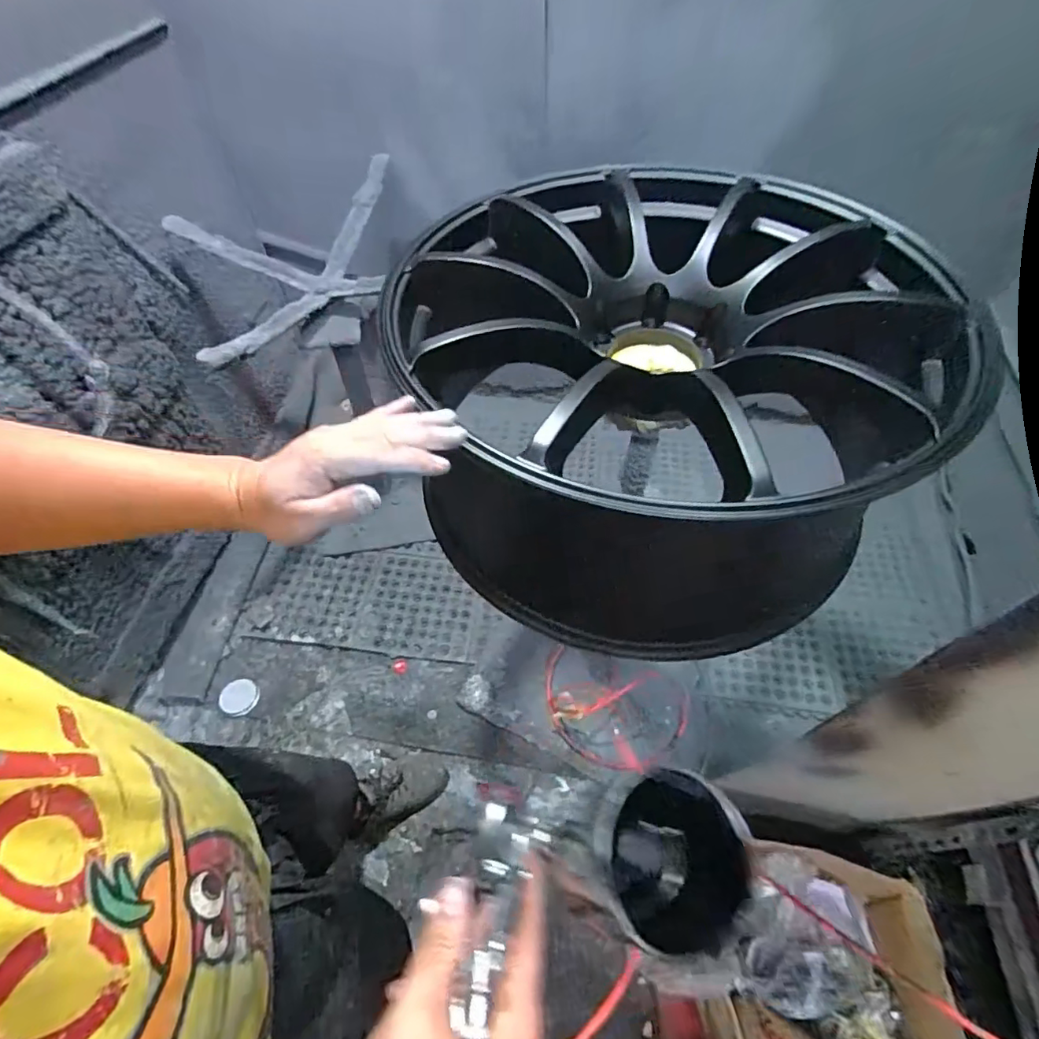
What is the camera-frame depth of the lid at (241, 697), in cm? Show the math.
Edges: (218, 697), (259, 697)
Physical size across the line of sight: about 10.3 cm
Size in pixels = 259 - 218 = 41 px
Focal length: about 540 px
Distance from the camera = focal length * physical size / size in pixels = 540 * 10.3 / 41 = 135.7 cm
